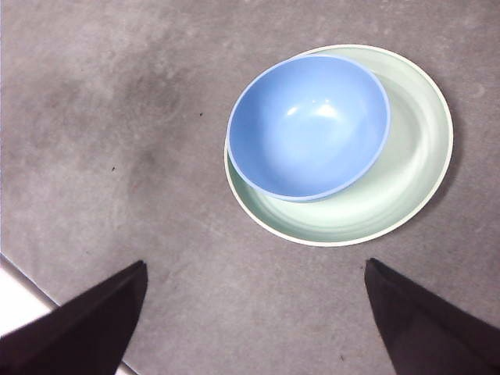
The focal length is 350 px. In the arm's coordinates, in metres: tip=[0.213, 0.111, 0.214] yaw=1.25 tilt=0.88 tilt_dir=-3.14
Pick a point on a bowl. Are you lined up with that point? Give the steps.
Bowl: at (308, 126)
Spot straight below the gripper: (337, 320)
Offset right in the image ~ -0.010 m
Offset up in the image ~ 0.182 m
Image right, in the arm's axes = (cos(yaw), sin(yaw)) = (cos(1.25), sin(1.25)) = (0.315, 0.949)
Image up, in the arm's axes = (-sin(yaw), cos(yaw)) = (-0.949, 0.315)
Move = offset right * image right + offset up * image up = -0.010 * (0.315, 0.949) + 0.182 * (-0.949, 0.315) = (-0.176, 0.048) m
New position = tip + move = (0.213, 0.111) + (-0.176, 0.048) = (0.037, 0.159) m
Distance to move = sqrt((-0.176)**2 + 0.048**2) = 0.182 m
Lined up (within 0.02 m)? 0.182 >= 0.02, so no
